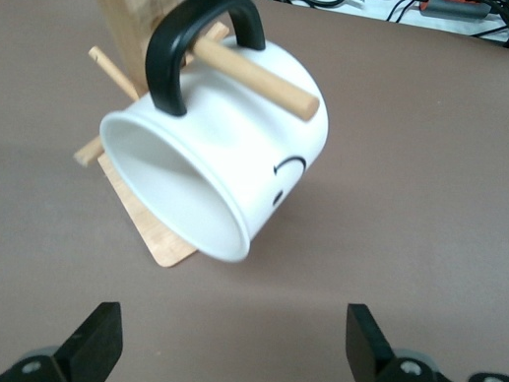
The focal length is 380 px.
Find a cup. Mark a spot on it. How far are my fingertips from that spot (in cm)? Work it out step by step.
Where the fingertips would meet: pixel (234, 324), depth ≈ 16.4 cm
Cup: pixel (212, 157), depth ≈ 15.6 cm
Forward = object depth - fingertip depth = 15.6 - 16.4 = -0.8 cm
Right of the fingertips ≈ -0.8 cm
Down from the fingertips ≈ -7.2 cm
Distance = √(forward² + right² + down²) = √((-0.8)² + (-0.8)² + (-7.2)²) = 7.3 cm
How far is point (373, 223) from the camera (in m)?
0.468
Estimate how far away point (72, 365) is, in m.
0.114
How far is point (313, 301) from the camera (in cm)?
44.0
